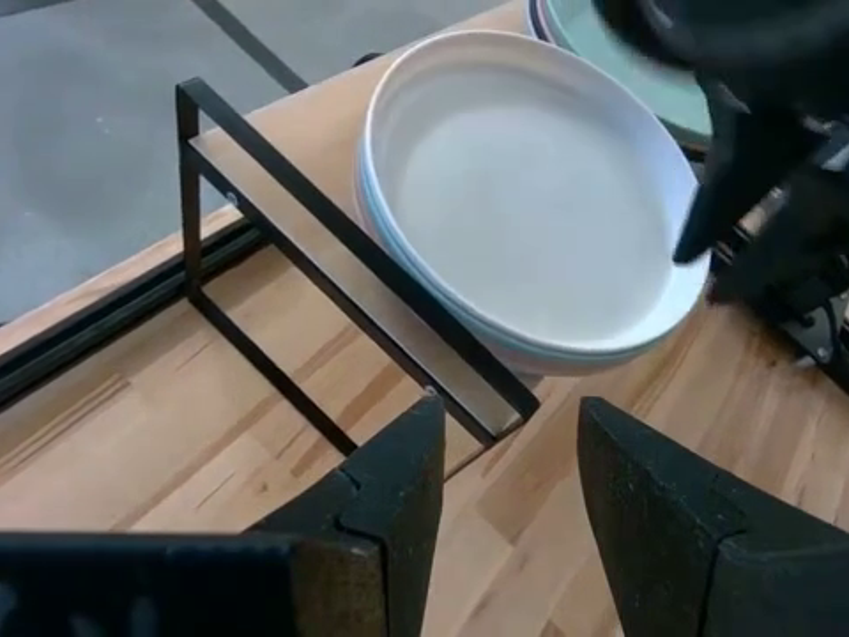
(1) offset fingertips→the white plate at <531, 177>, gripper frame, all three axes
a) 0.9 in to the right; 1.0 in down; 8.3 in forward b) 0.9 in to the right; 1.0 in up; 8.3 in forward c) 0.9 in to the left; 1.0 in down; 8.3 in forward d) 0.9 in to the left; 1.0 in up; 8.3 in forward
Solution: b) 0.9 in to the right; 1.0 in up; 8.3 in forward
